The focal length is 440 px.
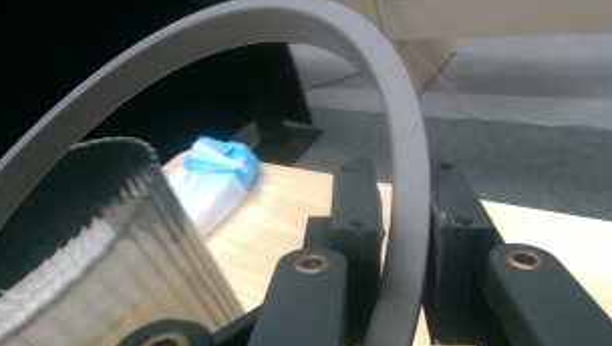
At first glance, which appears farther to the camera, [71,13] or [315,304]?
[71,13]

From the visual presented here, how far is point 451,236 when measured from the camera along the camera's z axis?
0.241ft

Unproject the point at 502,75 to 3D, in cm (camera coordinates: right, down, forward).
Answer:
(89.9, -44.7, 190.8)

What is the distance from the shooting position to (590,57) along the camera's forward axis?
1.780 m

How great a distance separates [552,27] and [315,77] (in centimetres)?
141.6

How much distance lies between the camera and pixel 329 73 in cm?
253.5

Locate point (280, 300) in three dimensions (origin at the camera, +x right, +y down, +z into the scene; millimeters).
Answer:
(-3, 18, 61)

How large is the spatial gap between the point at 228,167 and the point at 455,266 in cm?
63.1

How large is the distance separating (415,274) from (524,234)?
16.67 inches

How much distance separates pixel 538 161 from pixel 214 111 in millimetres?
1197

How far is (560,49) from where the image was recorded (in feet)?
6.310

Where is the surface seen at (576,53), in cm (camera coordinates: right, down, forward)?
(122.8, -54.3, 184.5)

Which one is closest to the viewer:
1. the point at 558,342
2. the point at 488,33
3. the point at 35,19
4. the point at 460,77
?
the point at 558,342

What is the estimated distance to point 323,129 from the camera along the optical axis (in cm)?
207.0

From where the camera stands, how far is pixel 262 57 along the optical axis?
1.649 metres

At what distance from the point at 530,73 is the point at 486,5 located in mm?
553

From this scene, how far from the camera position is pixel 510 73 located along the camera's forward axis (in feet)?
6.254

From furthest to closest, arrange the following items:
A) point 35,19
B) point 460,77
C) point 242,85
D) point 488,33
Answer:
point 460,77 > point 242,85 > point 488,33 > point 35,19

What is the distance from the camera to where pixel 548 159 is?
1401mm

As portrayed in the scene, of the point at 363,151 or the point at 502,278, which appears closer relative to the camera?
the point at 502,278

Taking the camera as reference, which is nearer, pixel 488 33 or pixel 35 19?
pixel 35 19

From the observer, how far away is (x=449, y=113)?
5.938ft

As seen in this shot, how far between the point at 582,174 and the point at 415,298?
1.496 metres
